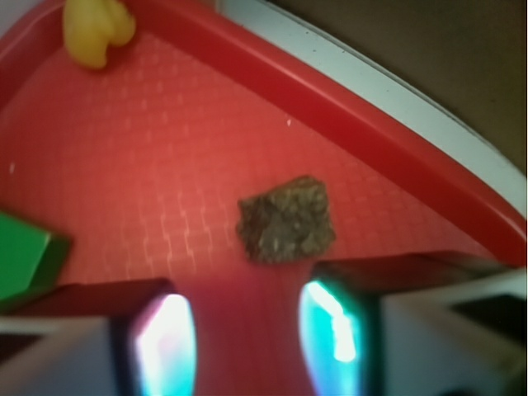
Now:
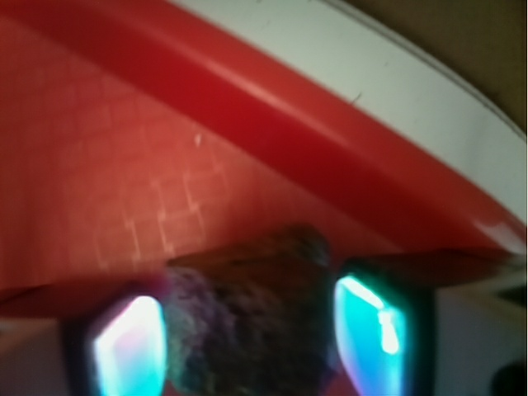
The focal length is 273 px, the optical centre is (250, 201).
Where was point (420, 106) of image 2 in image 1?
[410, 113]
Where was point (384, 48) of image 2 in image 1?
[389, 80]
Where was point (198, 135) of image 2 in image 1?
[289, 121]
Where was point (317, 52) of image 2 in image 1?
[351, 80]
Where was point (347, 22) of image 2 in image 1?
[368, 64]
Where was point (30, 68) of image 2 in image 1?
[190, 76]
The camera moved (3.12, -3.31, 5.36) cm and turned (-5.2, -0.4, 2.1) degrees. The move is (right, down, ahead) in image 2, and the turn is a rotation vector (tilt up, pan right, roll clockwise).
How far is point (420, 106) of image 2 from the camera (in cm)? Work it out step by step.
Match in image 1: (410, 113)
Lens distortion: too large to triangulate
Estimated depth: about 8.1 cm
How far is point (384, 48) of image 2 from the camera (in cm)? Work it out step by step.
Match in image 1: (389, 80)
Lens distortion: too large to triangulate
Estimated depth: about 8.1 cm
